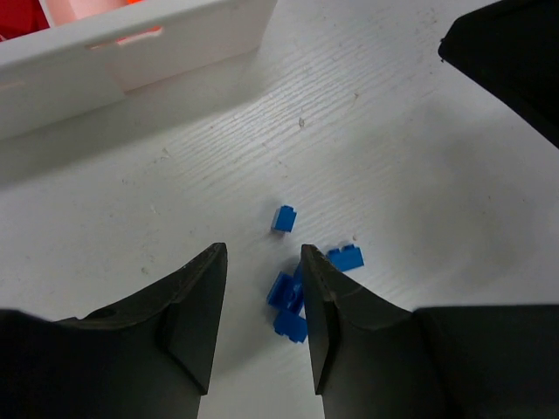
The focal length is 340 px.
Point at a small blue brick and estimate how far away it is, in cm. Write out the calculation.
Location: (284, 220)
Endpoints: (280, 231), (288, 206)
Span in the image = √((288 − 280)² + (231 − 206)²) = 26 px
Real span ≈ 1.2 cm
Depth = focal length × real span ÷ span in the image = 340 × 1.2 ÷ 26 = 15.7 cm
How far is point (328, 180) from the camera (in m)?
0.173
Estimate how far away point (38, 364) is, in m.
0.037
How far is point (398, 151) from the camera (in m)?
0.179
